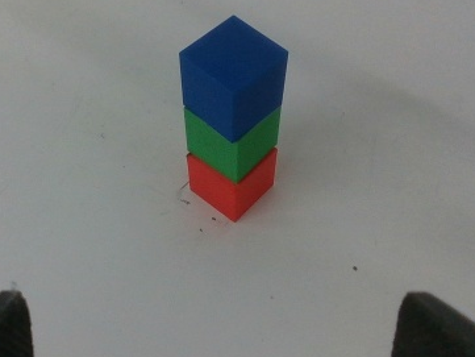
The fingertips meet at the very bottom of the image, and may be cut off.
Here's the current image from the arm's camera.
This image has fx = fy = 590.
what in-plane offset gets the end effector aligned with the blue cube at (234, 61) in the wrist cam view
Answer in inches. 1.1in right / 0.6in up
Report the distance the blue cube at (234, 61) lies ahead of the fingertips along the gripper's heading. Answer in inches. 10.5in
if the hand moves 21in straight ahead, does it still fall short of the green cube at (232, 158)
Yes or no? no
